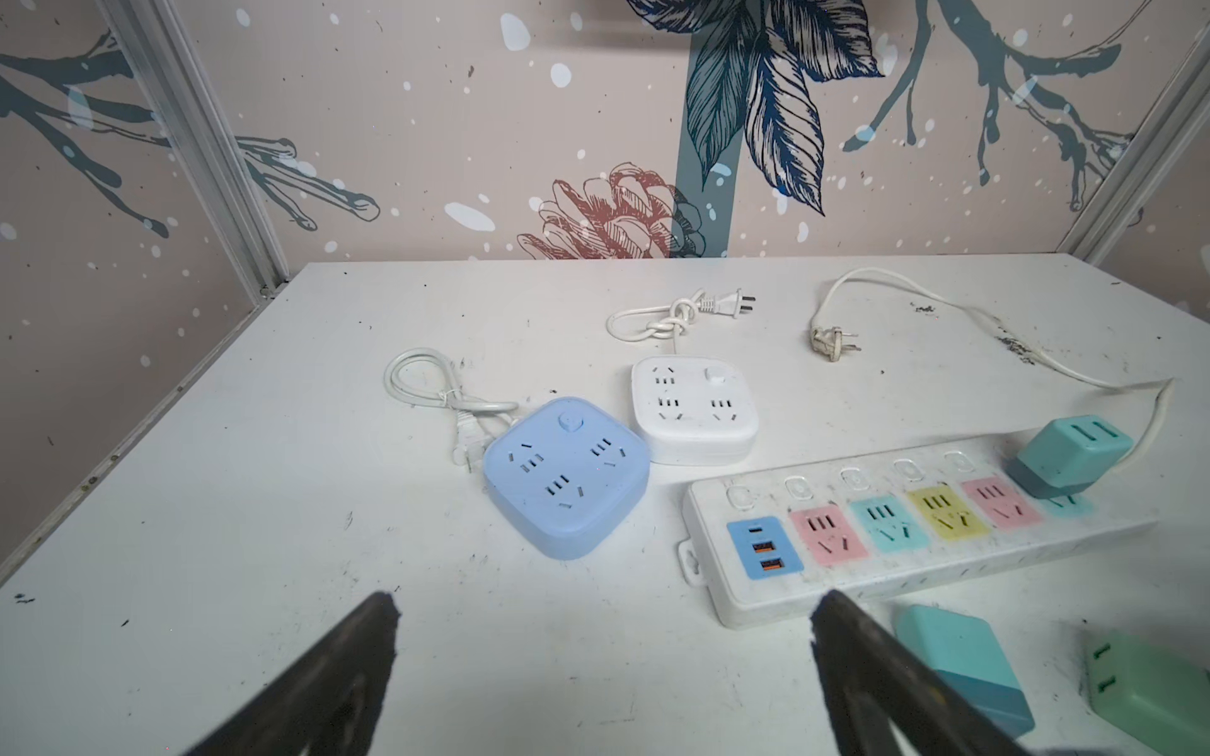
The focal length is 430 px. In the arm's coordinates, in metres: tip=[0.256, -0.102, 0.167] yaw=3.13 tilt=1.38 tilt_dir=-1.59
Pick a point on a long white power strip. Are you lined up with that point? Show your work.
Long white power strip: at (880, 526)
Spot straight below the gripper: below the picture
Gap right in the picture ~ 0.177 m
Gap up in the picture ~ 0.107 m
Picture right, in the arm's axes = (cos(yaw), sin(yaw)) = (cos(3.13), sin(3.13)) = (-1.000, 0.012)
Picture up, in the arm's axes = (-sin(yaw), cos(yaw)) = (-0.012, -1.000)
Move = gap right * picture right + gap up * picture up = 0.177 * (-1.000, 0.012) + 0.107 * (-0.012, -1.000) = (-0.178, -0.105) m
Target = tip + move = (0.256, -0.102) + (-0.178, -0.105) = (0.078, -0.207) m
Distance to move = sqrt((-0.178)**2 + (-0.105)**2) = 0.207 m
Lined up (within 0.02 m)? 0.207 >= 0.02, so no
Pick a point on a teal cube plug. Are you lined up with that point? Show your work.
Teal cube plug: at (1077, 447)
Spot straight below the gripper: below the picture
Gap right in the picture ~ 0.289 m
Gap up in the picture ~ 0.128 m
Picture right, in the arm's axes = (cos(yaw), sin(yaw)) = (cos(3.13), sin(3.13)) = (-1.000, 0.012)
Picture up, in the arm's axes = (-sin(yaw), cos(yaw)) = (-0.012, -1.000)
Move = gap right * picture right + gap up * picture up = 0.289 * (-1.000, 0.012) + 0.128 * (-0.012, -1.000) = (-0.291, -0.125) m
Target = tip + move = (0.256, -0.102) + (-0.291, -0.125) = (-0.035, -0.227) m
Distance to move = sqrt((-0.291)**2 + (-0.125)**2) = 0.317 m
Lined up (within 0.02 m)? 0.317 >= 0.02, so no
